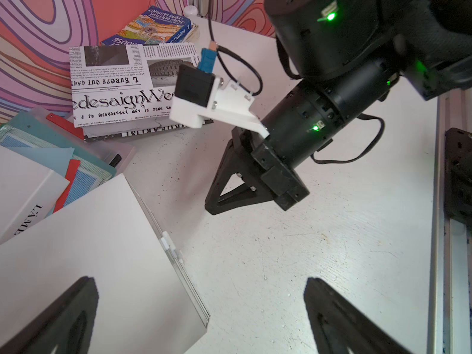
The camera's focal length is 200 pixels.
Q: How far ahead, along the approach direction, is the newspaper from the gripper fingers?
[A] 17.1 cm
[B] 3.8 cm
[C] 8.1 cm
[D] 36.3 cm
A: [D] 36.3 cm
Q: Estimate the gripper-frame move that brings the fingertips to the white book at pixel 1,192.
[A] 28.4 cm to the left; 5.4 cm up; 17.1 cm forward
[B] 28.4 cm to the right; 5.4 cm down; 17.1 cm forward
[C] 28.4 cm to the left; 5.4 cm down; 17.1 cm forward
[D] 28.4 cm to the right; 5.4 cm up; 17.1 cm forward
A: [C] 28.4 cm to the left; 5.4 cm down; 17.1 cm forward
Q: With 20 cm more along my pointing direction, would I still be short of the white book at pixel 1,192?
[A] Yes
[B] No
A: [B] No
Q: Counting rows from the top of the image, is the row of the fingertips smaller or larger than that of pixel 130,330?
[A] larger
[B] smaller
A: [B] smaller
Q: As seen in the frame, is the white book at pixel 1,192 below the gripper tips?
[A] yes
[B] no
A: [B] no
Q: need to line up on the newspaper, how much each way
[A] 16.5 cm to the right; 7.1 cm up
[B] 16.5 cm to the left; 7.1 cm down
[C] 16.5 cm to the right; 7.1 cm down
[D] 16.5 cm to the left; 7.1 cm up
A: [D] 16.5 cm to the left; 7.1 cm up
